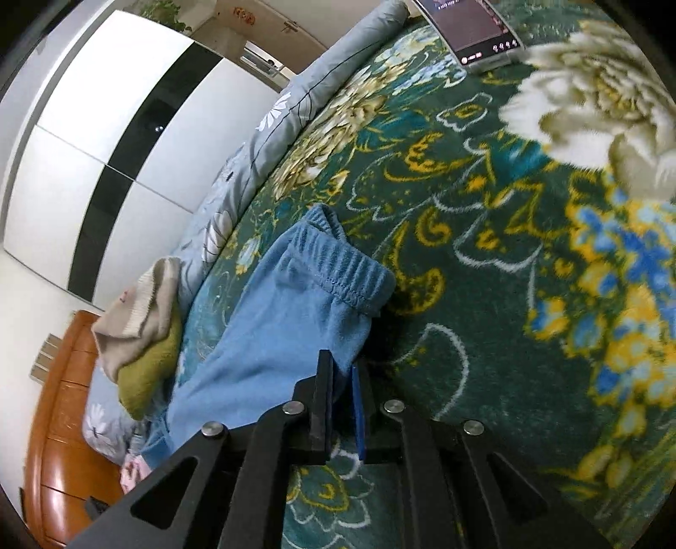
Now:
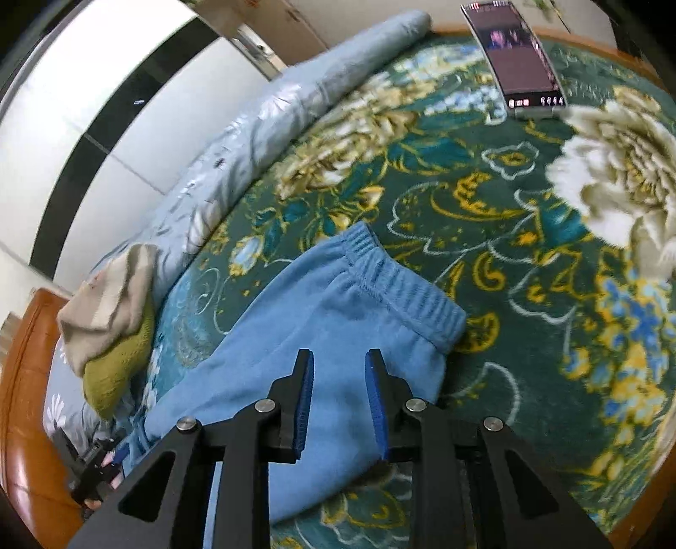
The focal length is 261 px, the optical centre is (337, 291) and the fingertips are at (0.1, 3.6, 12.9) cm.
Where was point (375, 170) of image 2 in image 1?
[345, 157]
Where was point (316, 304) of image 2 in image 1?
[275, 285]
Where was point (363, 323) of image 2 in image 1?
[305, 295]
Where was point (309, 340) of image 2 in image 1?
[271, 321]
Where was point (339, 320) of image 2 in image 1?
[291, 297]
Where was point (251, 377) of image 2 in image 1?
[235, 363]
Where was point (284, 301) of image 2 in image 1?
[263, 289]
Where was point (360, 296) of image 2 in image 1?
[297, 270]
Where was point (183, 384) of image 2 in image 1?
[194, 377]
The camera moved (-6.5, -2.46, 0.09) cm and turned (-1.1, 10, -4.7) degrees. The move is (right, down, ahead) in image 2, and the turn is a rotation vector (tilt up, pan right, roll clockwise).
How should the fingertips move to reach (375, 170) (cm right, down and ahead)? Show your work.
Same point in image 1: (345, 157)
Lens distortion: small
Without the rotation = (345, 157) rotated by (1.1, -10, 4.7) degrees = (311, 149)
Shift in x = 311 - 375 = -64 px
Pixels from centre = 311 - 337 = -26 px
Depth = (focal length × move right - pixels from centre × move ahead) / shift = (261 × (-6.5) - (-26) × 0.09) / (-64) = (-1696.5 - (-2.34)) / (-64) = -1694.16 / (-64) = 26.5 cm
Right of the camera ≈ 4.3 cm
Down from the camera ≈ -13.3 cm
Offset = (right, down, depth) - fingertips = (4.3, -13.3, 26.5) - (0.1, 3.6, 12.9) = (4.2, -16.9, 13.6) cm
Between the fingers? no
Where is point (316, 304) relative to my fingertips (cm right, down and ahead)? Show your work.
Same point in image 1: (275, 285)
Lens distortion: small
Without the rotation = (275, 285) rotated by (1.1, -10, 4.7) degrees = (225, 272)
Shift in x = 225 - 316 = -91 px
Pixels from centre = 225 - 337 = -112 px
Depth = (focal length × move right - pixels from centre × move ahead) / shift = (261 × (-6.5) - (-112) × 0.09) / (-91) = (-1696.5 - (-10.08)) / (-91) = -1686.42 / (-91) = 18.5 cm
Right of the camera = (x - centre x) × depth / focal length = (316 - 337) × 18.5 / 261 = -1.5 cm
Down from the camera = (y - centre y) × depth / focal length = (304 - 291) × 18.5 / 261 = 0.9 cm
Offset = (right, down, depth) - fingertips = (-1.5, 0.9, 18.5) - (0.1, 3.6, 12.9) = (-1.6, -2.7, 5.6) cm
Between the fingers? no
